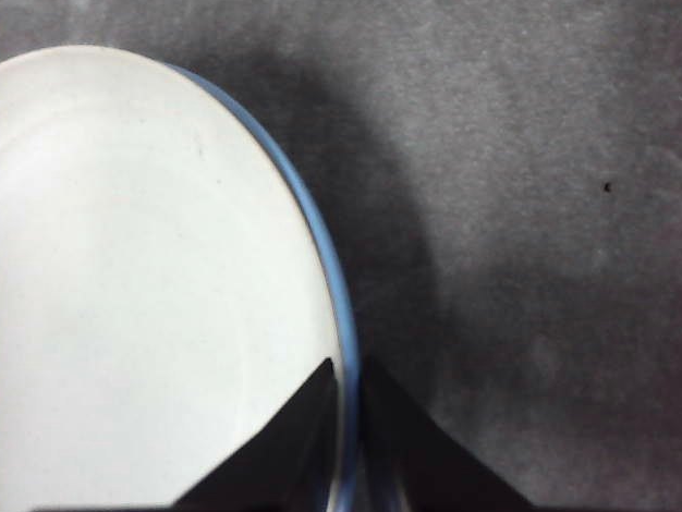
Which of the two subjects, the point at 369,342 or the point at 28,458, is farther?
the point at 28,458

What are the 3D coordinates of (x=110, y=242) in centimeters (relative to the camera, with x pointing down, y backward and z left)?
(-0.5, -17.3, 8.0)

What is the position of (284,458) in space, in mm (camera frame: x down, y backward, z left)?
(32, -78, 9)

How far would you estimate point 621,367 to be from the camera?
11.3 centimetres

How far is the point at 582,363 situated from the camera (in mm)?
117

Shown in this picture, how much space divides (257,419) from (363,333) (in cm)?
4.1

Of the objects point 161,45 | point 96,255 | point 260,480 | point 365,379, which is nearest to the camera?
point 260,480

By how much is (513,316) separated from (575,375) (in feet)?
0.064

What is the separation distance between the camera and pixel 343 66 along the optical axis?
0.521 feet

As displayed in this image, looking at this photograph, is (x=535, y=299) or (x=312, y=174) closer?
(x=535, y=299)

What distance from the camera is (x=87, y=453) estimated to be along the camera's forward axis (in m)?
0.173

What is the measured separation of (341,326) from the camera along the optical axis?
4.58 inches

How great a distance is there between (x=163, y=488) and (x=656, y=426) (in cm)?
14.1

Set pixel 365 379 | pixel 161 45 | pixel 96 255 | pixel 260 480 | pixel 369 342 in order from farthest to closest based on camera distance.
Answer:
pixel 161 45 → pixel 96 255 → pixel 369 342 → pixel 365 379 → pixel 260 480

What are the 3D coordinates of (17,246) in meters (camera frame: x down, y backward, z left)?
(-0.004, -0.188, 0.122)

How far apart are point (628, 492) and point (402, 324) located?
0.065 metres

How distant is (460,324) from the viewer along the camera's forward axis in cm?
13.2

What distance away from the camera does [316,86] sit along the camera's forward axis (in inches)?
6.41

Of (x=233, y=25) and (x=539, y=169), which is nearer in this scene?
(x=539, y=169)

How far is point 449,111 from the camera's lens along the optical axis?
14.1 centimetres

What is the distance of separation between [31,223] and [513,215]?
17.1 cm

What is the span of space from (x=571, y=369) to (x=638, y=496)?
1.18 inches

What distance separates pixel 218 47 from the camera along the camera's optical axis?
0.609 ft
